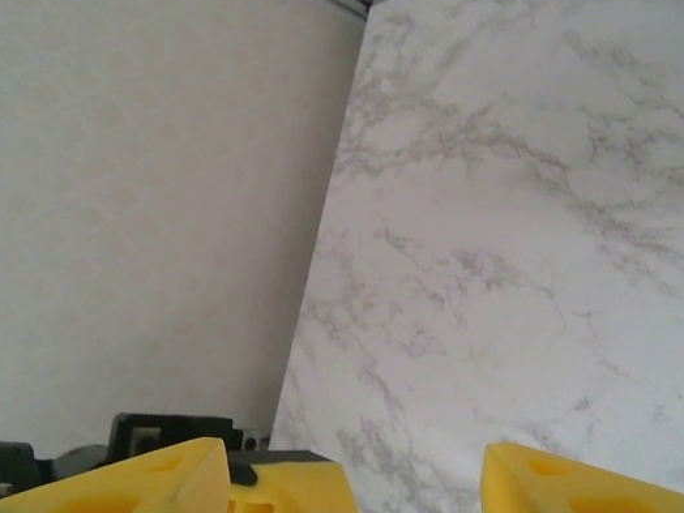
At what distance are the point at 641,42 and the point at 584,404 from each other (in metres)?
0.295

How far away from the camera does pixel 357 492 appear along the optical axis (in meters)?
0.602

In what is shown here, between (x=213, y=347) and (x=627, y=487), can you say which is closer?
(x=627, y=487)

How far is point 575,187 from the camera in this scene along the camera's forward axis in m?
0.434

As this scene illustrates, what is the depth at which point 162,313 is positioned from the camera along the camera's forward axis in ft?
2.382

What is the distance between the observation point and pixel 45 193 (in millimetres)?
626

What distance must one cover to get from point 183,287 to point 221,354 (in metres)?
0.123

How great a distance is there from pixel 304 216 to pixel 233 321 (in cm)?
20.2

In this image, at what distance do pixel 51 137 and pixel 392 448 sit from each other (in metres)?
0.545

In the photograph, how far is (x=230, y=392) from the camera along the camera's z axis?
0.802 m

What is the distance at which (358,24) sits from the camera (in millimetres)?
836

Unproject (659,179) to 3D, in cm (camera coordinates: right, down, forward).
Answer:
(24.0, -5.8, 37.7)

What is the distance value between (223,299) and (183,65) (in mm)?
334

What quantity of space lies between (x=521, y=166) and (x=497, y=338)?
166 mm

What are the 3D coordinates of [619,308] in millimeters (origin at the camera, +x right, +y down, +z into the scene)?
(213, 40, 385)

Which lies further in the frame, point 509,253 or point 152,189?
point 152,189

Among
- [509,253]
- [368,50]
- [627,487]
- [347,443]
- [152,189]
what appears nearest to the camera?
[627,487]

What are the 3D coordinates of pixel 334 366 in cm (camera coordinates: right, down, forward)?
(-1.0, 14.7, 68.4)

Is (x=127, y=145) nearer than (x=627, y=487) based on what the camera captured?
No

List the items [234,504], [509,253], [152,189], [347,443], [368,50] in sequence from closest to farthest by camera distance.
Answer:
[234,504] < [509,253] < [347,443] < [152,189] < [368,50]

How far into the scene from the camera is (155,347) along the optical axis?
0.727 m

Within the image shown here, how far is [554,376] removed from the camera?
16.51 inches

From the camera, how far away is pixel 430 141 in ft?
1.974
